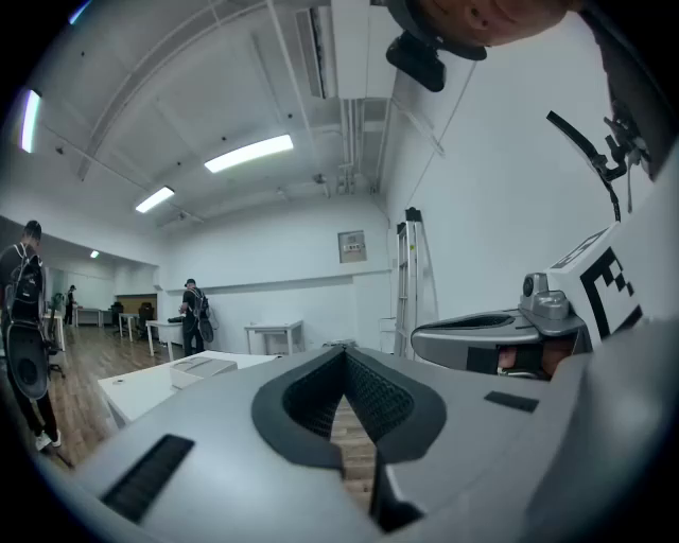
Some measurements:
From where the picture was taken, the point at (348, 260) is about 9 ft away.
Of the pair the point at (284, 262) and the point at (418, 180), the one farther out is the point at (284, 262).
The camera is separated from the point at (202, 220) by 10 ft.
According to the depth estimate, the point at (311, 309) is 9 ft from the camera.
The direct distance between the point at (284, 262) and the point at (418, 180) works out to 8 ft.
